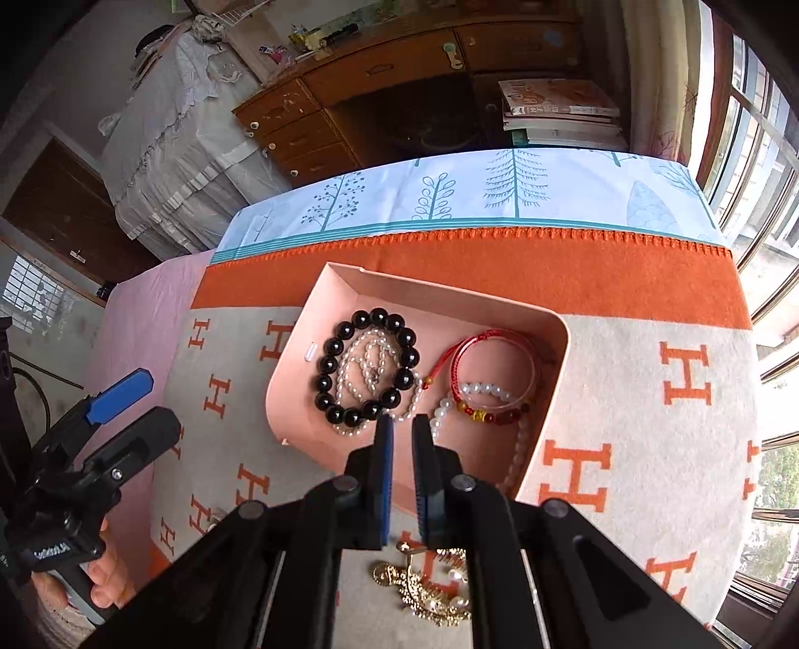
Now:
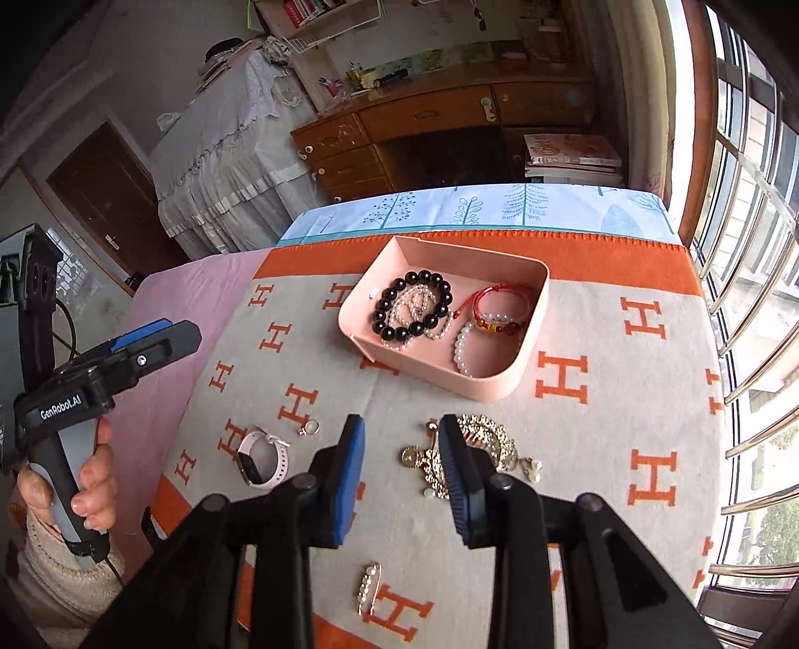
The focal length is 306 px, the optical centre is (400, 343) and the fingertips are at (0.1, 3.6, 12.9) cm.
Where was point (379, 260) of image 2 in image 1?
[315, 295]
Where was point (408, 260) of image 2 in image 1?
[355, 289]
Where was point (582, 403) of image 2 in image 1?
[598, 511]
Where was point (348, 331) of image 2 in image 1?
[277, 430]
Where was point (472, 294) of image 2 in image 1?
[449, 348]
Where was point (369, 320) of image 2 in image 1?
[308, 394]
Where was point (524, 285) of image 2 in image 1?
[522, 332]
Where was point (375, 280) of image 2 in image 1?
[312, 328]
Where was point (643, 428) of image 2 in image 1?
[666, 532]
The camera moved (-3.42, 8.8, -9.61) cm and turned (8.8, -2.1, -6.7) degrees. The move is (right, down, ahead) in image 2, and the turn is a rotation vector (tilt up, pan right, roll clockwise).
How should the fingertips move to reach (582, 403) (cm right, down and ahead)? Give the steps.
Same point in image 1: (598, 511)
Lens distortion: too large to triangulate
Depth ≈ 21.1 cm
Right of the camera ≈ 14.6 cm
Down from the camera ≈ 4.7 cm
From the fingertips = (right, down, depth) − fingertips = (14.6, 4.7, 21.1) − (0.1, 3.6, 12.9) = (14.5, 1.1, 8.2) cm
Is that point where the fingertips would close? no
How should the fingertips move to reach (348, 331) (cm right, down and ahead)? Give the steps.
Same point in image 1: (277, 430)
Lens distortion: small
Corrected for the turn = (277, 430) rotated by (-8.8, 2.1, 6.7) degrees = (271, 466)
Disparity in y = 466 − 331 = 135 px
Pixels from centre = 466 − 343 = 123 px
Depth = (focal length × move down − pixels from centre × move ahead) / disparity = (306 × 8.8 − 123 × (-9.61)) / 135 = (2692.8 − (-1182.03)) / 135 = 3874.83 / 135 = 28.7 cm
Right of the camera = (x − centre x) × depth / focal length = (348 − 400) × 28.7 / 306 = -4.9 cm
Down from the camera = (y − centre y) × depth / focal length = (331 − 343) × 28.7 / 306 = -1.1 cm
From the fingertips = (right, down, depth) − fingertips = (-4.9, -1.1, 28.7) − (0.1, 3.6, 12.9) = (-5.0, -4.7, 15.8) cm
Is that point where the fingertips would close? no
